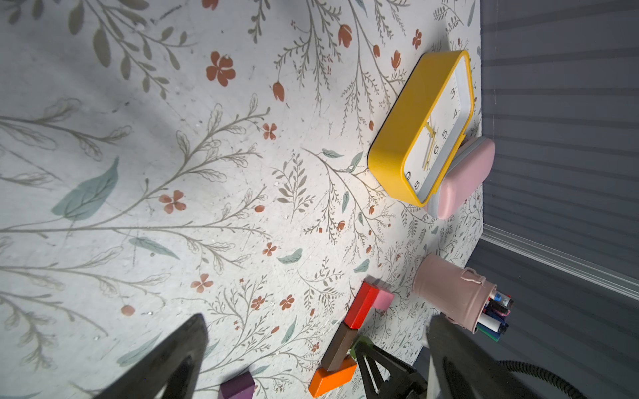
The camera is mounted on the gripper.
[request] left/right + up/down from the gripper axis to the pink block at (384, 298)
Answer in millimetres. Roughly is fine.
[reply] 101 mm to the right and 195 mm down
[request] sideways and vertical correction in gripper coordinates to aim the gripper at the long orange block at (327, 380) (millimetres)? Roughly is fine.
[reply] 11 mm to the right and 253 mm down
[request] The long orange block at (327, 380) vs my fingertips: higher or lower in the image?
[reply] Lower
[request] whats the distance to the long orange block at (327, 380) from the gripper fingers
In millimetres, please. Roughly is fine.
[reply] Around 274 mm
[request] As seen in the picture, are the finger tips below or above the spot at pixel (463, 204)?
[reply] Below
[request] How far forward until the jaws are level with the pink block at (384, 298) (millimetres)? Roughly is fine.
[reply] Around 181 mm
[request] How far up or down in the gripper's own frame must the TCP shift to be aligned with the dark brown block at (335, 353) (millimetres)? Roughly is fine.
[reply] 220 mm down
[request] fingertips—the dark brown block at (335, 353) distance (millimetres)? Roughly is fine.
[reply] Around 250 mm
